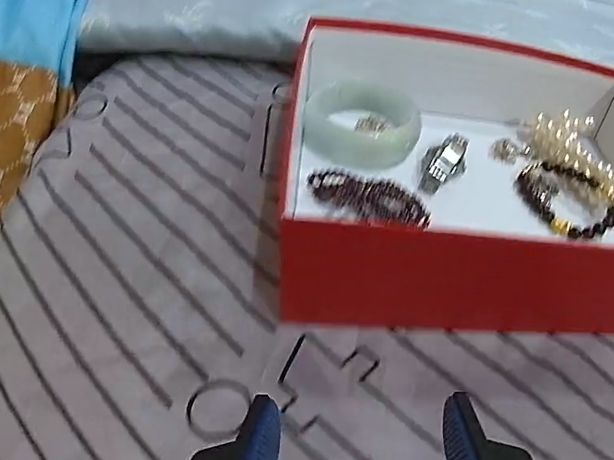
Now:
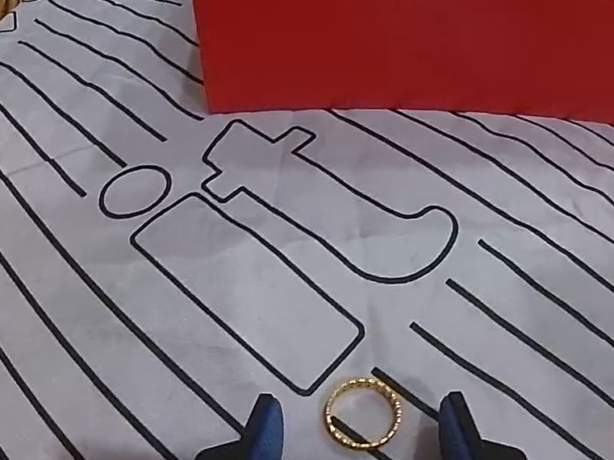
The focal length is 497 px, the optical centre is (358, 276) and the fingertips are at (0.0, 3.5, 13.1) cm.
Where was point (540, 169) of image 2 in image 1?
[566, 398]
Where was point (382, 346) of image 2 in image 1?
out of view
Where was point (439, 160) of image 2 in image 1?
[481, 391]
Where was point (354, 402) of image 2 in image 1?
out of view
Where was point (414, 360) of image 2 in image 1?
out of view
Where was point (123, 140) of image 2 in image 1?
[201, 348]
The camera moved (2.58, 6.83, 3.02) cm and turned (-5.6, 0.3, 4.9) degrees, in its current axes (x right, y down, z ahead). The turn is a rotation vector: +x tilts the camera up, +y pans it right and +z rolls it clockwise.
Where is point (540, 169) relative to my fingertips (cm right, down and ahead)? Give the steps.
Same point in image 1: (566, 398)
Lens distortion: too large to triangulate
Estimated depth ≈ 18.3 cm
Right of the camera ≈ 7.1 cm
Down from the camera ≈ -4.2 cm
From the fingertips = (right, down, depth) - fingertips = (7.1, -4.2, 18.3) - (0.0, 3.5, 13.1) = (7.1, -7.7, 5.2) cm
Would closing now pinch that exact spot? no
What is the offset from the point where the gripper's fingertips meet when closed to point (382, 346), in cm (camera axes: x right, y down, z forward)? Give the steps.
Same point in image 1: out of view, so can't triangulate
Estimated depth ≈ 14.0 cm
Right of the camera = (x - centre x) × depth / focal length = (382 - 358) × 14.0 / 497 = 0.7 cm
Down from the camera = (y - centre y) × depth / focal length = (346 - 276) × 14.0 / 497 = 2.0 cm
From the fingertips = (right, down, depth) - fingertips = (0.7, 2.0, 14.0) - (0.0, 3.5, 13.1) = (0.7, -1.5, 0.9) cm
Would closing now pinch that exact spot? maybe
